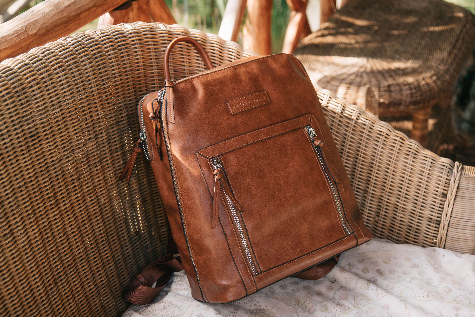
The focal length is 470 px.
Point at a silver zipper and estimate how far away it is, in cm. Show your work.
Position in the image: (176, 185)
Endpoints: (159, 95), (196, 279)
Span in the image = √((196 - 159)² + (279 - 95)²) = 188 px
True span ≈ 25.7 cm
Distance = focal length × true span / span in the image = 470 × 25.7 / 188 = 64.2 cm
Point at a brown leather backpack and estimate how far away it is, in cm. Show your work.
Position in the image: (245, 179)
Endpoints: (192, 38), (262, 285)
Span in the image = √((262 - 192)² + (285 - 38)²) = 257 px
True span ≈ 36.2 cm
Distance = focal length × true span / span in the image = 470 × 36.2 / 257 = 66.2 cm
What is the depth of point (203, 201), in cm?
64.2
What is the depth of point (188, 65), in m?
0.776
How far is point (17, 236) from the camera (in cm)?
58.0
